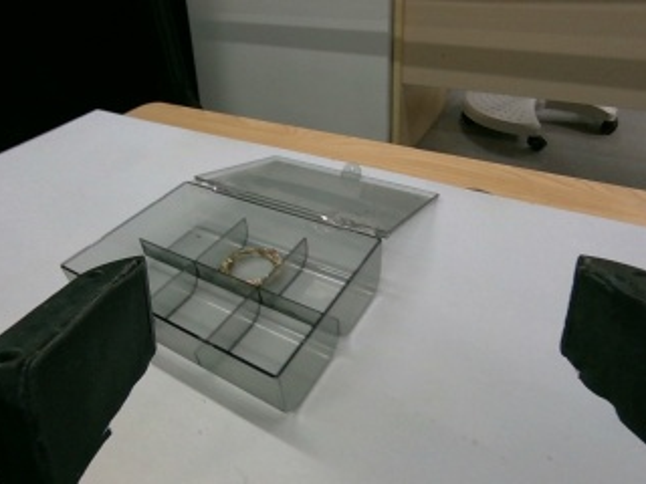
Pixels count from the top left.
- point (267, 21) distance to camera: 154.8 centimeters
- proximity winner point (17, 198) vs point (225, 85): point (17, 198)
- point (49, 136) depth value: 59.2 centimeters
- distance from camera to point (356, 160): 51.4 centimeters
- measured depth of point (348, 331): 28.5 centimeters
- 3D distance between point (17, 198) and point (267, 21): 132.2 centimeters
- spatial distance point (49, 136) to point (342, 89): 115.5 centimeters
